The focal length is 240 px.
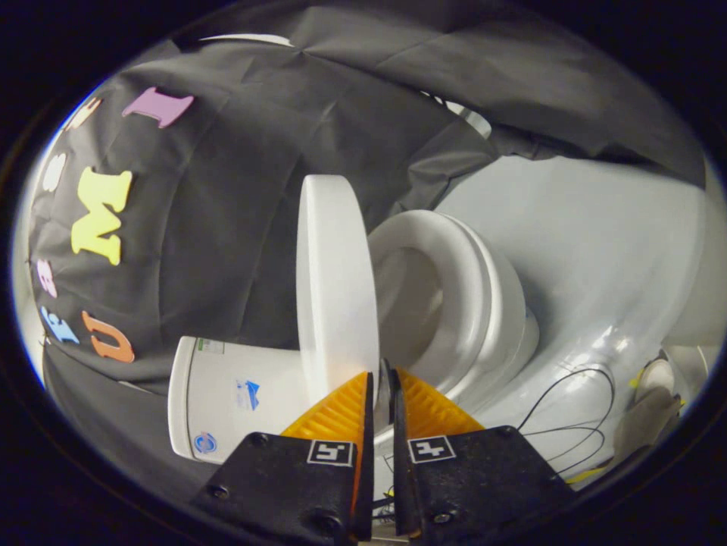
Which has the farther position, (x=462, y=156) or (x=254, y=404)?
(x=462, y=156)

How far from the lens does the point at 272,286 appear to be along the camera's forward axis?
1.000 m

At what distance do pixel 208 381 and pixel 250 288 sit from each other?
62.0cm

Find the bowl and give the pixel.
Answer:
(519, 327)

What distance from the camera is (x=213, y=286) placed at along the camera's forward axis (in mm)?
861

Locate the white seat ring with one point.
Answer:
[450,292]

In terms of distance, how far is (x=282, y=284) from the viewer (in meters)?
1.023

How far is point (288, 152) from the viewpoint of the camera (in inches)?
30.52

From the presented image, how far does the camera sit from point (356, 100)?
644 mm

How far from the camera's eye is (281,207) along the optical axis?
0.873 m

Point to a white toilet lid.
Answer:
(333, 280)

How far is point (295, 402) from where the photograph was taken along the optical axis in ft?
1.424

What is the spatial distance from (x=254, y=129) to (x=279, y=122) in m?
0.092

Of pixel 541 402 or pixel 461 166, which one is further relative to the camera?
pixel 461 166

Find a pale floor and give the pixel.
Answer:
(606,228)

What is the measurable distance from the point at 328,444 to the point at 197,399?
0.461 metres

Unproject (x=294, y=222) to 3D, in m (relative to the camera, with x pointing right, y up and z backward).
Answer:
(-0.274, 0.229, -0.926)

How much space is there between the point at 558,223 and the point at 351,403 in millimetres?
623

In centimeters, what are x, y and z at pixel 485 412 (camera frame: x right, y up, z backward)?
(28.1, -37.5, -42.6)

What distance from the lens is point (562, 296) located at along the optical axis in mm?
387

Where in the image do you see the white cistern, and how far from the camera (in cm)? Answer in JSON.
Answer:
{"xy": [226, 397], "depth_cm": 36.8}

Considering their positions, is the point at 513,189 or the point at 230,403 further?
the point at 513,189

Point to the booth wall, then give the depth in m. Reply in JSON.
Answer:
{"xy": [226, 189], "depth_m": 0.734}
